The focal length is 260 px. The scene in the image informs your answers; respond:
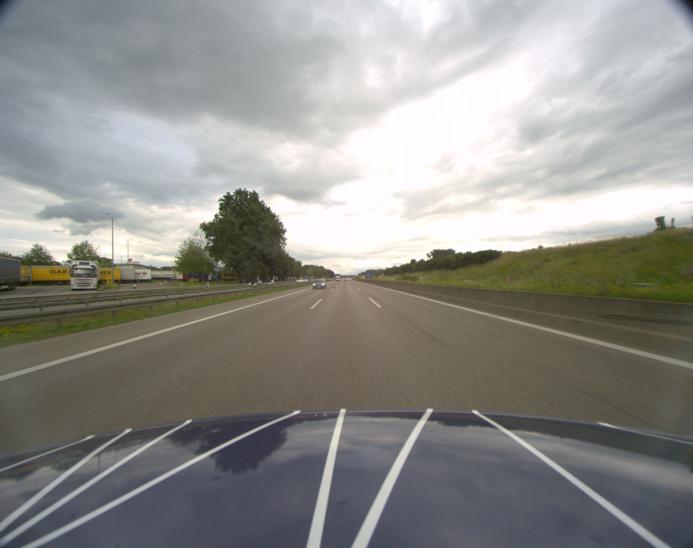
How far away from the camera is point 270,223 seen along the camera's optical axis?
60234 mm

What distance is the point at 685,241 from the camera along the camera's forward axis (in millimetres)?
33325

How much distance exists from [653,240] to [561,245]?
18.7m

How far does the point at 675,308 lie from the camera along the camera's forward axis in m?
5.09

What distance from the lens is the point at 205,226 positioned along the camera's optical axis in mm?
60038

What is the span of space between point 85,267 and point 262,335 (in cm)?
4182

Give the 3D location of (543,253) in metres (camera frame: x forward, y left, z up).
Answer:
(59.24, -44.55, 4.60)

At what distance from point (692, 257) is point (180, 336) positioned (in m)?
49.8

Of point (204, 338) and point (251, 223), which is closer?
point (204, 338)

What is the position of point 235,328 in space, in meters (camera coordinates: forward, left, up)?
(8.84, 3.91, -1.89)

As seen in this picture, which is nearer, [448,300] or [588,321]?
[588,321]

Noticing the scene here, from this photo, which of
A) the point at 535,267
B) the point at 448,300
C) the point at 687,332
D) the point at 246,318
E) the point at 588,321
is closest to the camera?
the point at 687,332

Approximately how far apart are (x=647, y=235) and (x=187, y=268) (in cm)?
8331

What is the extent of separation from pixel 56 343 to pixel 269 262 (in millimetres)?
69001

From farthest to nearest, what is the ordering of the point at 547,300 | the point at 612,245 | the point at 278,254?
the point at 278,254 > the point at 612,245 > the point at 547,300

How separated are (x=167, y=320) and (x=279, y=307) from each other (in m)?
5.46

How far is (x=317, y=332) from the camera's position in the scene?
7835 millimetres

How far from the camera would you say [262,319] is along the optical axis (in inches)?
423

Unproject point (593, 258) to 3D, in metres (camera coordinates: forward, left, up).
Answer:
(43.79, -41.32, 2.46)

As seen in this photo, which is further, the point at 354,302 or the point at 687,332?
the point at 354,302

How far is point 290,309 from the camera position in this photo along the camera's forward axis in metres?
13.8

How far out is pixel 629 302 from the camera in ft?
19.8

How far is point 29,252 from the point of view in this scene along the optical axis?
218ft
